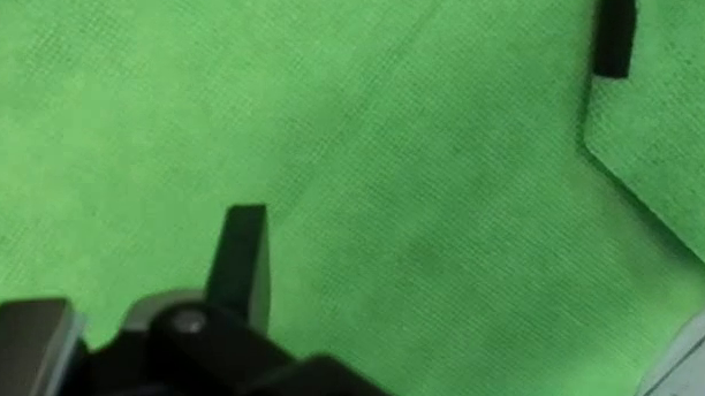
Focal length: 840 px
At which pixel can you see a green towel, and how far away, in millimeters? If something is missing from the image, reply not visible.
[265, 55], 247 millimeters

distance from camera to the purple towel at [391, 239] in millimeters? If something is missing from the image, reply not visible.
not visible

